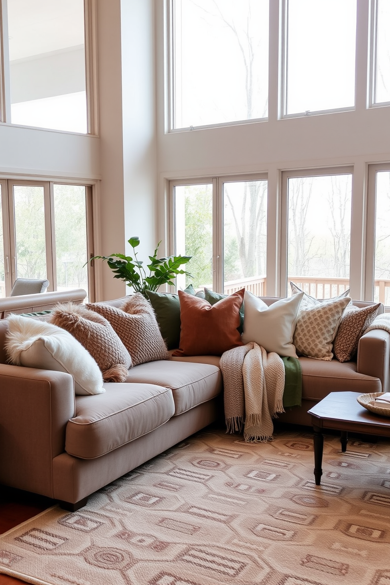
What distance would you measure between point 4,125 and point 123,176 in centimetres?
139

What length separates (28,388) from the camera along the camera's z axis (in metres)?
2.60

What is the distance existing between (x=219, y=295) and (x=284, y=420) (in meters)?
1.14

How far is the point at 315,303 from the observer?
13.8ft

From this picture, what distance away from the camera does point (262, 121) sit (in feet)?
19.7

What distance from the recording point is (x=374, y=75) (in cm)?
534

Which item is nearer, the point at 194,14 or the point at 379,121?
the point at 379,121

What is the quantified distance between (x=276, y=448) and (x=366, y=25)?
4.11m

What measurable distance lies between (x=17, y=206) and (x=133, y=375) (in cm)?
319

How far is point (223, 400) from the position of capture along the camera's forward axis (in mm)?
3740

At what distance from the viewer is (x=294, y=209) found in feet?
19.3

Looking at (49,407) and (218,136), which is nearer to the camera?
(49,407)

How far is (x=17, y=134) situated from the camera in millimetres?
5555

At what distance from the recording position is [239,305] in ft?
13.6

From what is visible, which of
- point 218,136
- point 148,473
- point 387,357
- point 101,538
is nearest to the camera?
point 101,538

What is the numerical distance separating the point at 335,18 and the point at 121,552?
529 cm

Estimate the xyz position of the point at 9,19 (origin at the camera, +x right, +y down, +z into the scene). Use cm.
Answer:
(-187, -275, 559)

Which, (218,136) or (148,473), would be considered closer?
(148,473)

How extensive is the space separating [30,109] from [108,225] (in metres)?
1.49

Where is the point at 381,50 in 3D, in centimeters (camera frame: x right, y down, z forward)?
(178, -231, 529)

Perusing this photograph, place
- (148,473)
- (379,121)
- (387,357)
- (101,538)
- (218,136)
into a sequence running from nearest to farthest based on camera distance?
(101,538)
(148,473)
(387,357)
(379,121)
(218,136)

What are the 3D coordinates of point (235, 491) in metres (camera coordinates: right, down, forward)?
(0.20, 1.01, 2.82)

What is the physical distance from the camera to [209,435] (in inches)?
145
